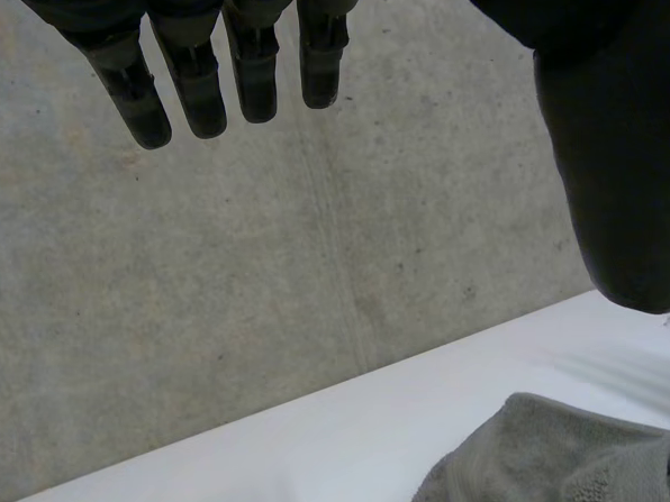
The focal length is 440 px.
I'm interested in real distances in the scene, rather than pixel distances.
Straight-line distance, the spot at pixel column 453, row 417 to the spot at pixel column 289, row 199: 37.4cm.
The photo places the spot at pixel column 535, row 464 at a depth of 36.8cm.
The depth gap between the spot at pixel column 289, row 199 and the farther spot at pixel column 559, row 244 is 13.9cm.
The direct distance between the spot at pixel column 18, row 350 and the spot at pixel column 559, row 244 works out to 86.8cm.
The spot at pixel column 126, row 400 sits 61.5cm from the camera.
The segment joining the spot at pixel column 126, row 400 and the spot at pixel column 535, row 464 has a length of 52.7cm.
